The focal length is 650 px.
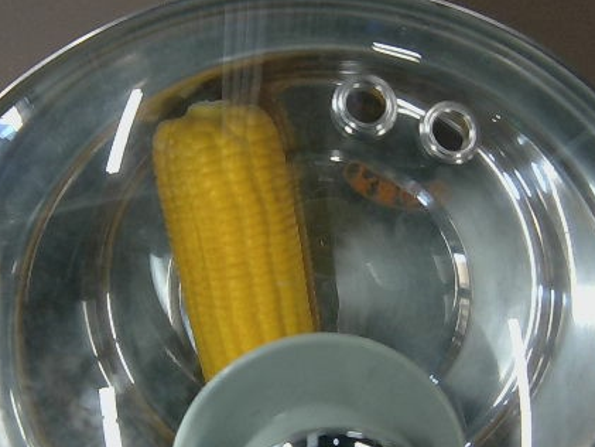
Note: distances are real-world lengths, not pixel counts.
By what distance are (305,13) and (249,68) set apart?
2.8 cm

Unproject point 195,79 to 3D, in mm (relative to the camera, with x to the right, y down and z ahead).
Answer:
(-32, -45, 205)

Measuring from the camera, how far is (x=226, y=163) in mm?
231

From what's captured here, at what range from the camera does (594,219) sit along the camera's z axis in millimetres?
198

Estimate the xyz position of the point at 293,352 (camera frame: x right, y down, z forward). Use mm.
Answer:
(-1, 31, 155)

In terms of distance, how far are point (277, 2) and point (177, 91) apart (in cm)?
4.6

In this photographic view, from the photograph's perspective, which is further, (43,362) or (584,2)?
(584,2)

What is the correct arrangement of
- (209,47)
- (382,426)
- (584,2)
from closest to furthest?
(382,426) → (209,47) → (584,2)

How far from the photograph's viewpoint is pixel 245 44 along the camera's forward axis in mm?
193

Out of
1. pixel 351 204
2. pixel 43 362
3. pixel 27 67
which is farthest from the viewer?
pixel 27 67

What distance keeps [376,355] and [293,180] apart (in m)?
0.108

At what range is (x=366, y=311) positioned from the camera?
28.5 cm

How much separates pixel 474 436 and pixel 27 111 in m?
0.206

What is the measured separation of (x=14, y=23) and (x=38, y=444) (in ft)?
0.673

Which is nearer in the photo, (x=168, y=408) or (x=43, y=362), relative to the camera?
(x=43, y=362)

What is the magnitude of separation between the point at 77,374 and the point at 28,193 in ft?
0.234

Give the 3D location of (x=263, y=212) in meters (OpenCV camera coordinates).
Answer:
(-0.013, -0.004, 0.241)

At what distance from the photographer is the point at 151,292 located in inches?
9.91

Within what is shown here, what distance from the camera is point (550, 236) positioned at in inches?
9.06

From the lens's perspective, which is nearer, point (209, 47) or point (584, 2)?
point (209, 47)

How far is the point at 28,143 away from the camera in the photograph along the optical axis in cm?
18.8

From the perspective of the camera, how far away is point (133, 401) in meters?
0.241

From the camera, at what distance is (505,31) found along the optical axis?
0.175 m
